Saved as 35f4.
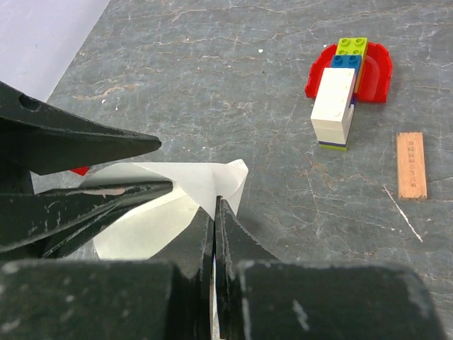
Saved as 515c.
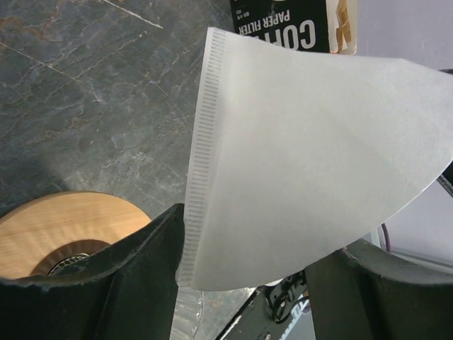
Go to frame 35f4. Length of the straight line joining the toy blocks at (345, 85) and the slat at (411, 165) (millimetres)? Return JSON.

{"estimate_mm": 111}

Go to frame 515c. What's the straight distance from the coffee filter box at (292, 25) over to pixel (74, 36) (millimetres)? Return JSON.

{"estimate_mm": 210}

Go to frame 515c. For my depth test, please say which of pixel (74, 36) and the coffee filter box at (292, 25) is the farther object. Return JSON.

{"estimate": "coffee filter box at (292, 25)"}

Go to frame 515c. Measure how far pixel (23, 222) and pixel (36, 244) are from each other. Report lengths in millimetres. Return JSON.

{"estimate_mm": 15}

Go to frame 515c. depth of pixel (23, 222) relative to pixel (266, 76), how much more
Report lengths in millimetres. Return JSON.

{"estimate_mm": 49}

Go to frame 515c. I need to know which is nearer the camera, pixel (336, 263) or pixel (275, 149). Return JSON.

{"estimate": "pixel (336, 263)"}

